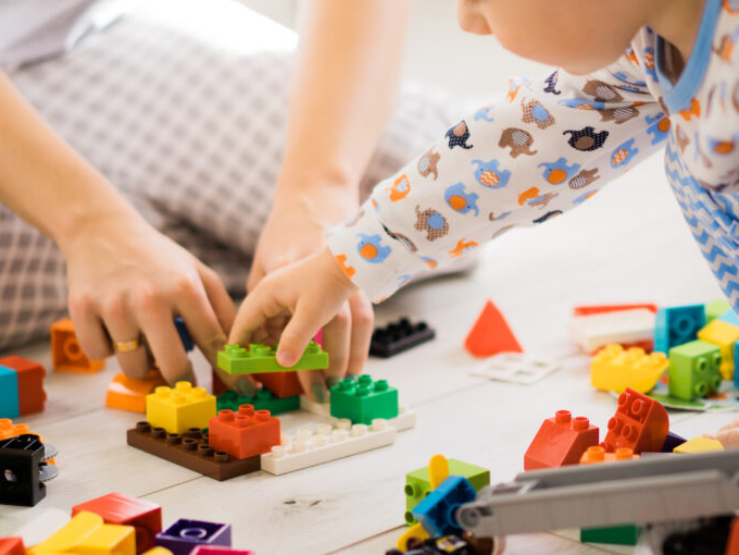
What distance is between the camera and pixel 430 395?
3.82 ft

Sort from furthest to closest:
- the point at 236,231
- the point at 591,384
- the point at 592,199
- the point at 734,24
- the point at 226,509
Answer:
the point at 592,199
the point at 236,231
the point at 591,384
the point at 226,509
the point at 734,24

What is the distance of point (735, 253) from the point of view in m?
0.84

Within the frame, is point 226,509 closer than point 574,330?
Yes

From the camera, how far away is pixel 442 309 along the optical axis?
147 cm

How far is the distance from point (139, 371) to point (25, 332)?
30 centimetres

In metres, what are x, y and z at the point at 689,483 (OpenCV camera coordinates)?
(0.17, 0.11, 0.64)

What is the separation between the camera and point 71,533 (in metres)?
0.78

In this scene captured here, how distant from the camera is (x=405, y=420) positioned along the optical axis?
1069 mm

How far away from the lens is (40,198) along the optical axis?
3.97 feet

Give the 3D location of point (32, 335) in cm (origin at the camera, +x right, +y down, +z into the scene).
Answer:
(-37, 6, 141)

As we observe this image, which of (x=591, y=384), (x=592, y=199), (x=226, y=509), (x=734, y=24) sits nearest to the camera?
(x=734, y=24)

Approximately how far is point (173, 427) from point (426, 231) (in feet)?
0.87

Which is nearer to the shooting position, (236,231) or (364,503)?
(364,503)

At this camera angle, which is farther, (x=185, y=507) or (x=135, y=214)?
(x=135, y=214)

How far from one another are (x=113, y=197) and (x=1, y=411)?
0.72 feet

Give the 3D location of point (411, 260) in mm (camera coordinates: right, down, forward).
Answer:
(33, -13, 995)

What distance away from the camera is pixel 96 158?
1536mm

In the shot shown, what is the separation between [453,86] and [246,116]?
4.29 feet

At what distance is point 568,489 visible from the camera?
2.24 feet

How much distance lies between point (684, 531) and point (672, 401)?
0.40m

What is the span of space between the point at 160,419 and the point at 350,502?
21 centimetres

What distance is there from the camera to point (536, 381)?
119cm
